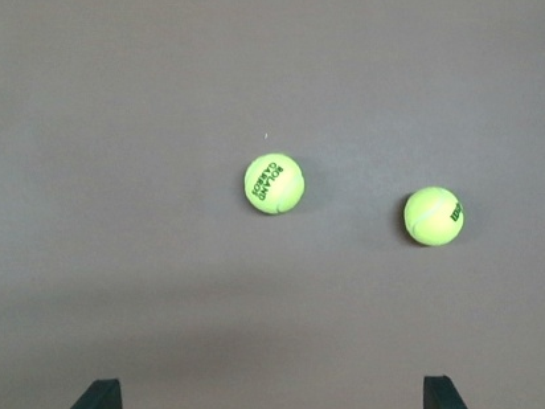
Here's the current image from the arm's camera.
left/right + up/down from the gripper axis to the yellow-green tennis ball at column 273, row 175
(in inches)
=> Go 0.9 in to the left and 1.6 in up.
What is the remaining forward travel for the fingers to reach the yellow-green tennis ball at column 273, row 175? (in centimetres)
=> 41.0 cm forward.
